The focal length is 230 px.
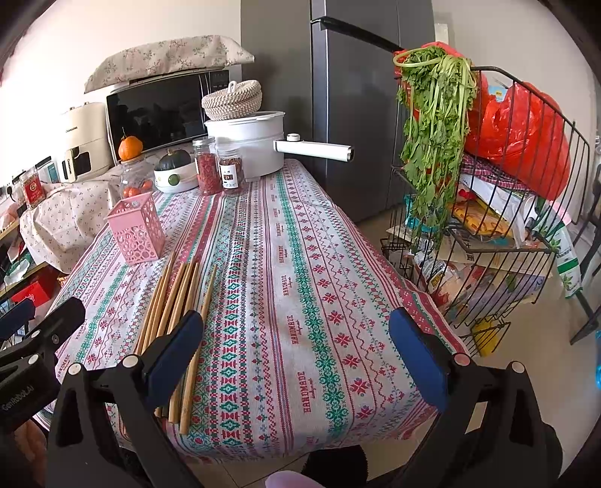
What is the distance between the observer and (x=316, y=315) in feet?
0.804

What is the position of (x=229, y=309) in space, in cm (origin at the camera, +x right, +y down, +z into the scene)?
(-7.9, 7.3, 25.8)

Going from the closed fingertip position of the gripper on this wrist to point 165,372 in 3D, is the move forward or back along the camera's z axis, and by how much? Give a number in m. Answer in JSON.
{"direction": "back", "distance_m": 0.063}

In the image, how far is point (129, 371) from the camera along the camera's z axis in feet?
0.183

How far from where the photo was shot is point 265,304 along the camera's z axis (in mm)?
263

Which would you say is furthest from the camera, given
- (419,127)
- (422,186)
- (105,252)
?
(105,252)

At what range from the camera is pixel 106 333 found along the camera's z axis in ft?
0.694

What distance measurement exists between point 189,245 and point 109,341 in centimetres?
21.7

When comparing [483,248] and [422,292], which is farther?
[422,292]

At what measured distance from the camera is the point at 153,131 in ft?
1.945

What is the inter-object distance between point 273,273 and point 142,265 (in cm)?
23.3

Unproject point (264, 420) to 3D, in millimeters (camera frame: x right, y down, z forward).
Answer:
(-27, 145, 154)

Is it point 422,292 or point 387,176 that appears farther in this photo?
point 387,176

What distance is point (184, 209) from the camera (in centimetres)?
49.7

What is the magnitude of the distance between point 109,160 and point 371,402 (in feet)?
3.339

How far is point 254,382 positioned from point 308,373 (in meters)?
0.049

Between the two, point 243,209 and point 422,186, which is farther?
point 243,209

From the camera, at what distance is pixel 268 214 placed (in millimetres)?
456

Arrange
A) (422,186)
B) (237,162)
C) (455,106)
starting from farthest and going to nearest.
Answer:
(237,162) → (422,186) → (455,106)

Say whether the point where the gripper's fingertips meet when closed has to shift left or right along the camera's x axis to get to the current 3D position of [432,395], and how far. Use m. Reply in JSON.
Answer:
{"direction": "right", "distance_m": 0.047}

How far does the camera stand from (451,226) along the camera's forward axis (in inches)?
8.96

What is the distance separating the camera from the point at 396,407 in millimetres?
162

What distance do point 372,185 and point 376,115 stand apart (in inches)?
11.49

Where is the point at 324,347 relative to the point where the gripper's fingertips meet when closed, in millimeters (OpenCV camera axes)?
(27, 62, 83)

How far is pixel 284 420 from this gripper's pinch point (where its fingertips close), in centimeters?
11.2

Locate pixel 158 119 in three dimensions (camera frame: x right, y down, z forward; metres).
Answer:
(-0.459, -0.429, 0.582)

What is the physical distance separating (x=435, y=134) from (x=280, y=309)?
9.98 inches
